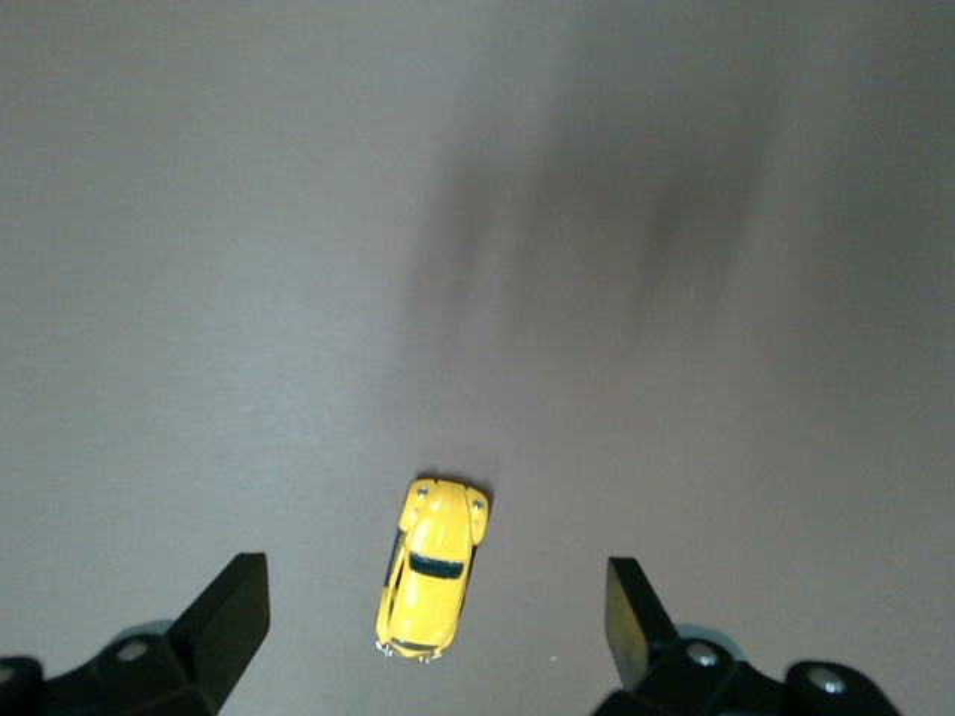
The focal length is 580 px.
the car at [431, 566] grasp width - 4.5 cm
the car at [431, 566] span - 10.5 cm
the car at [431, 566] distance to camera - 31.1 cm
